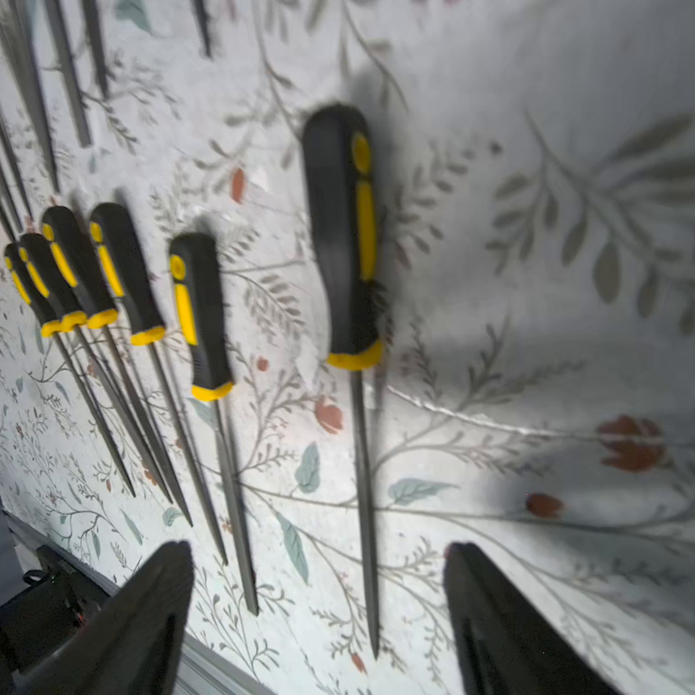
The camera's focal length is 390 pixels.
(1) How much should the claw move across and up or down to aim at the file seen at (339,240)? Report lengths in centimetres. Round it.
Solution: It needs 0 centimetres right and 7 centimetres up.
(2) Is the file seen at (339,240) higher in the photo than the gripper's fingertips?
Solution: Yes.
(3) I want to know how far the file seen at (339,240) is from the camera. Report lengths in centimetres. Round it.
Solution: Roughly 10 centimetres.
